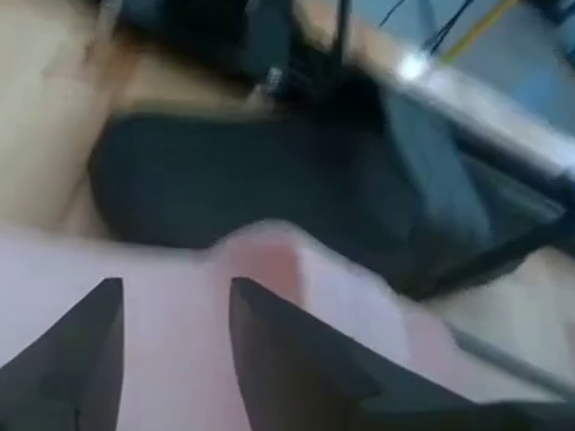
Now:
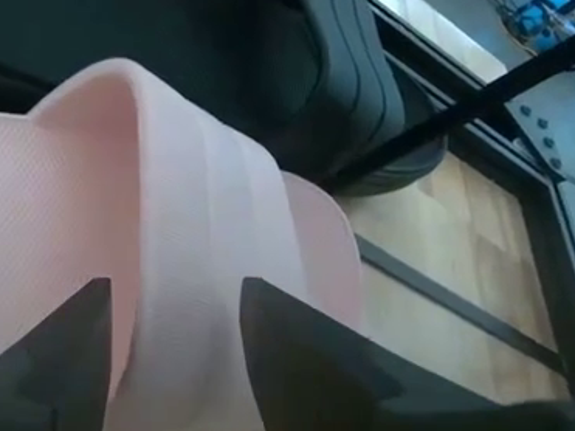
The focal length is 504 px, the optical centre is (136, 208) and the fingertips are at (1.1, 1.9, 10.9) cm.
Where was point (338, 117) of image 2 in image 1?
[437, 241]
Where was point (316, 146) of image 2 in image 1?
[419, 261]
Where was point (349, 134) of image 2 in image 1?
[446, 251]
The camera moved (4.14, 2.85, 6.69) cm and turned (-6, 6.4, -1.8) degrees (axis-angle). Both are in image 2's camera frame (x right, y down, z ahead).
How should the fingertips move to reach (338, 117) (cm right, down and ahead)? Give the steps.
In image 1: (437, 241)
Lens distortion: small
Corrected for the turn = (437, 241) rotated by (6, -6.4, 1.8) degrees = (364, 196)
Disparity in y = 196 - 117 = 79 px
Pixels from centre = 196 - 208 = -12 px
Depth = (focal length * move down - pixels from centre * move ahead) / disparity = (504 * 2.85 - (-12) * 6.69) / 79 = (1436.4 - (-80.28)) / 79 = 1516.68 / 79 = 19.2 cm
Right of the camera = (x - centre x) * depth / focal length = (338 - 136) * 19.2 / 504 = 7.7 cm
Down from the camera = (y - centre y) * depth / focal length = (117 - 208) * 19.2 / 504 = -3.5 cm
From the fingertips = (right, down, depth) - fingertips = (7.7, -3.5, 19.2) - (1.1, 1.9, 10.9) = (6.6, -5.4, 8.3) cm
If I closed now, would that point be between the fingertips? no
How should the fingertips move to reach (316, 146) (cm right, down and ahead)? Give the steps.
In image 1: (419, 261)
Lens distortion: small
Corrected for the turn = (419, 261) rotated by (6, -6.4, 1.8) degrees = (347, 214)
Disparity in y = 214 - 146 = 68 px
Pixels from centre = 214 - 208 = 6 px
Depth = (focal length * move down - pixels from centre * move ahead) / disparity = (504 * 2.85 - 6 * 6.69) / 68 = (1436.4 - 40.14) / 68 = 1396.26 / 68 = 20.5 cm
Right of the camera = (x - centre x) * depth / focal length = (316 - 136) * 20.5 / 504 = 7.3 cm
Down from the camera = (y - centre y) * depth / focal length = (146 - 208) * 20.5 / 504 = -2.5 cm
From the fingertips = (right, down, depth) - fingertips = (7.3, -2.5, 20.5) - (1.1, 1.9, 10.9) = (6.2, -4.4, 9.6) cm
If I closed now, would that point be between the fingertips? no
